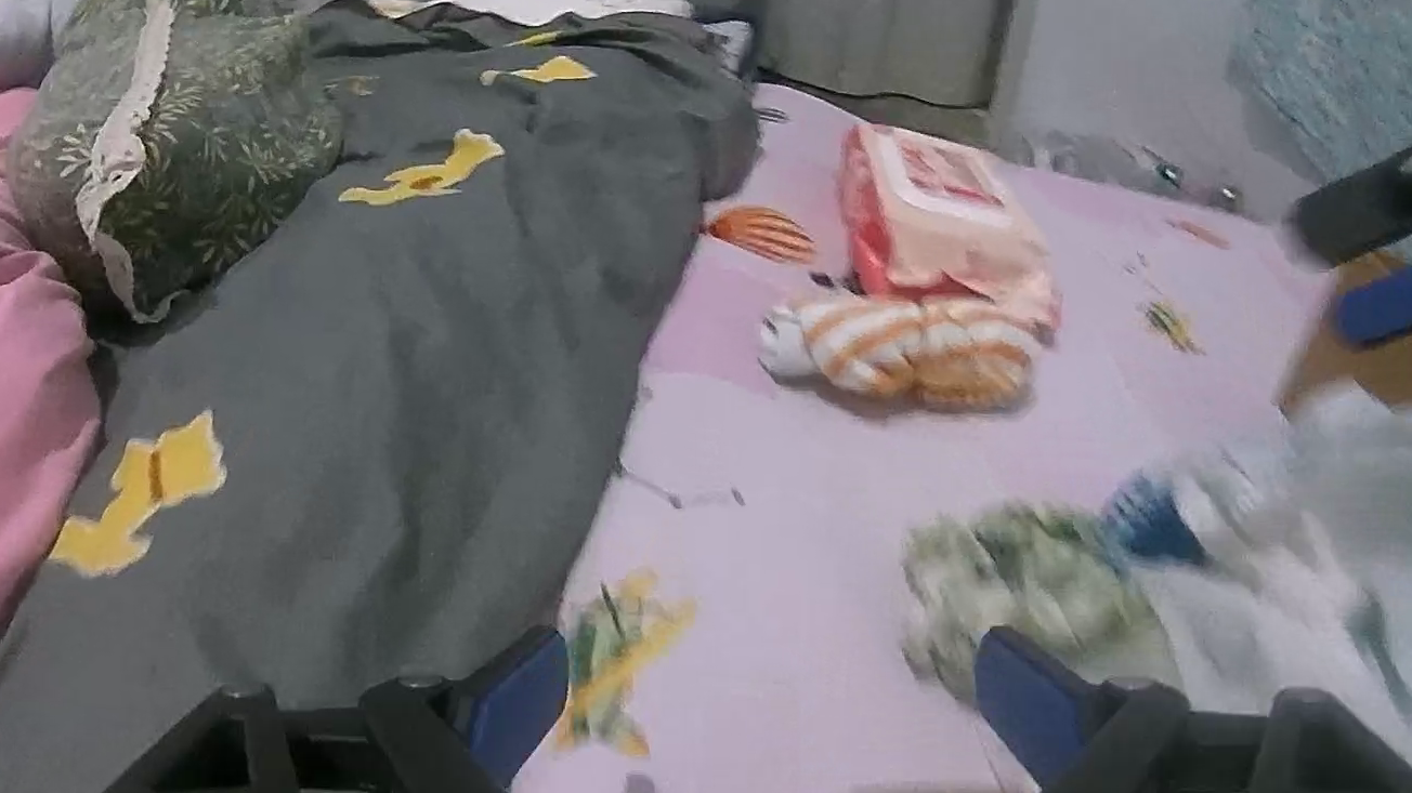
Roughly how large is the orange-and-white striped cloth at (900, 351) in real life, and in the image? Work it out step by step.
True span ≈ 12.9 cm
Edge pixels: (761, 347), (1033, 355)
Span in pixels = √((1033 - 761)² + (355 - 347)²) = 272 px
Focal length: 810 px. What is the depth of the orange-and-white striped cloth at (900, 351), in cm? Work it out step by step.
Distance from the camera = focal length · true span / span in pixels = 810 · 12.9 / 272 = 38.4 cm
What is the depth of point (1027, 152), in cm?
198.0
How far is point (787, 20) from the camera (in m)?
2.16
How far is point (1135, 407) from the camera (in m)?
0.41
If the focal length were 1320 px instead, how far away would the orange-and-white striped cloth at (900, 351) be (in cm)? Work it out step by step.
Distance from the camera = focal length · true span / span in pixels = 1320 · 12.9 / 272 = 62.6 cm
